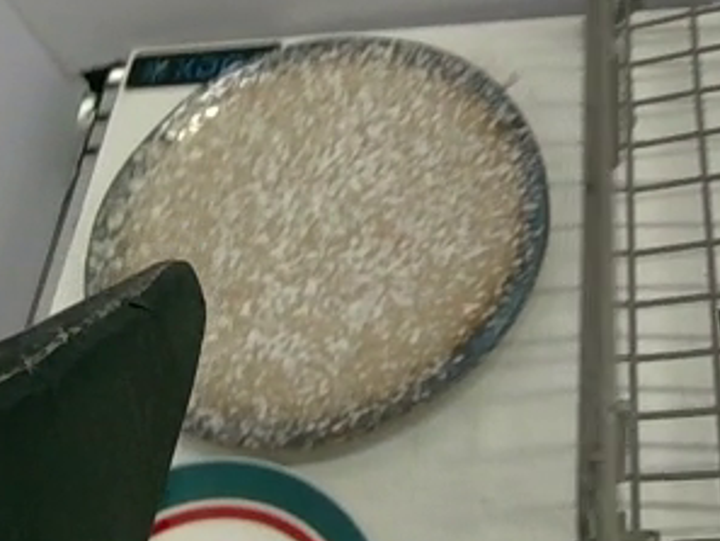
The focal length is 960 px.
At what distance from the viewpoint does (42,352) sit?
110 mm

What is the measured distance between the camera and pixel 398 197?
1.857ft

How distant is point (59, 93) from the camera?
697mm

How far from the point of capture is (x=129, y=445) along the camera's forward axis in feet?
0.426

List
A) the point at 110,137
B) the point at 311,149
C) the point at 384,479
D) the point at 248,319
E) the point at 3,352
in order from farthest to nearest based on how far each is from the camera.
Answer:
the point at 110,137
the point at 311,149
the point at 248,319
the point at 384,479
the point at 3,352

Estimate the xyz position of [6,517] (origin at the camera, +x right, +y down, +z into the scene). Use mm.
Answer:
(-34, 24, 101)

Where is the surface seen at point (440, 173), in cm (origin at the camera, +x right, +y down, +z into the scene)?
(4.8, -5.8, 56.6)

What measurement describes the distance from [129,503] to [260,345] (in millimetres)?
411

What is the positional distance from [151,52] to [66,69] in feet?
0.217

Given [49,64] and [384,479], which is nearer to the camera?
[384,479]

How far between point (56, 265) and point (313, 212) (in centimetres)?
18.8

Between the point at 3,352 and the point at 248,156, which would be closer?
the point at 3,352

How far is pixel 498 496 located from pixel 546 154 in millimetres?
206

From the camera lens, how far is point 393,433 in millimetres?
505

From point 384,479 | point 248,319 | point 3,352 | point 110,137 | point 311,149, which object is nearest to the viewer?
point 3,352

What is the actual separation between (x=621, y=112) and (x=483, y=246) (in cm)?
12.2

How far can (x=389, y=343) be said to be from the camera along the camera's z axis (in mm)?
522

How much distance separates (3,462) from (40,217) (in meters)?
0.597

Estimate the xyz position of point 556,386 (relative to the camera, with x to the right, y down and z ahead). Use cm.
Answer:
(10.2, 6.0, 49.3)

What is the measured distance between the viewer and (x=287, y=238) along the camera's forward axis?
0.573 metres

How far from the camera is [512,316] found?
0.502 m

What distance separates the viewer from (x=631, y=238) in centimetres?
51.0

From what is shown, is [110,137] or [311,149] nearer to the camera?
[311,149]
